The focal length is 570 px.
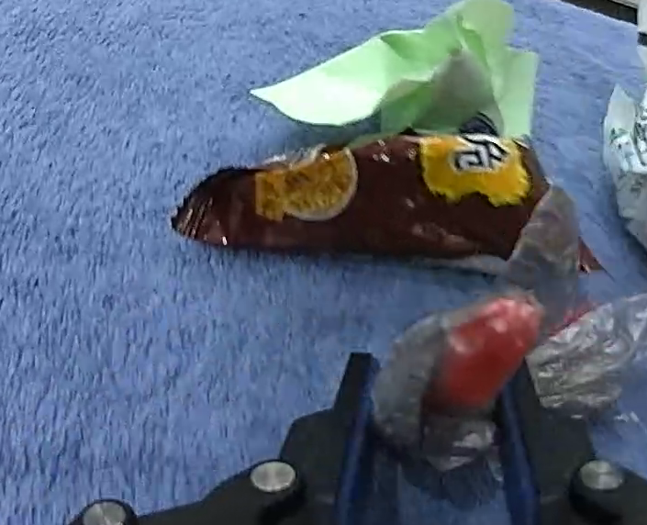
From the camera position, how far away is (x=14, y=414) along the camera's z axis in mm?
116

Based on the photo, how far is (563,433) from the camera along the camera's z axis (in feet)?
0.281

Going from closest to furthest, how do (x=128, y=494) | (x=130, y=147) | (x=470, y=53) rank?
(x=128, y=494) → (x=470, y=53) → (x=130, y=147)

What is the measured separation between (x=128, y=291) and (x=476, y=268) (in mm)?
96

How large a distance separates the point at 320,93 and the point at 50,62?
0.347 ft

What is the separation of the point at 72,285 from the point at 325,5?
0.169 m

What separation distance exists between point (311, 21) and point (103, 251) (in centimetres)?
14.0

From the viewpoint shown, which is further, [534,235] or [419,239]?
[419,239]

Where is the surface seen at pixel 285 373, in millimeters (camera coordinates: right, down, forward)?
(-10, 27, 137)

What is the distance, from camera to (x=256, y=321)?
0.144 meters

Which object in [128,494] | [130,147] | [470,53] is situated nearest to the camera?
[128,494]

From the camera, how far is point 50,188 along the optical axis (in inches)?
6.04

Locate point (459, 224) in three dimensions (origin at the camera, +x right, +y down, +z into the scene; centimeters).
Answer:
(3.5, -1.0, 14.4)

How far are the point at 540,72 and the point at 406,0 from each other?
0.247 feet

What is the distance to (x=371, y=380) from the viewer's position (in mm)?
114

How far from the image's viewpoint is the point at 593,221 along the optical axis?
0.192 metres

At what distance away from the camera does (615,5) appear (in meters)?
1.467

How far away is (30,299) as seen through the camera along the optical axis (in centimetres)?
13.3

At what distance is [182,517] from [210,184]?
8.8 centimetres

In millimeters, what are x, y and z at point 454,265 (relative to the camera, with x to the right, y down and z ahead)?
(37, 1, 158)

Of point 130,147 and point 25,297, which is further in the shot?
point 130,147

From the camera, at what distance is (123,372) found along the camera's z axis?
0.128m

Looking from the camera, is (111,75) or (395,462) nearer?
(395,462)
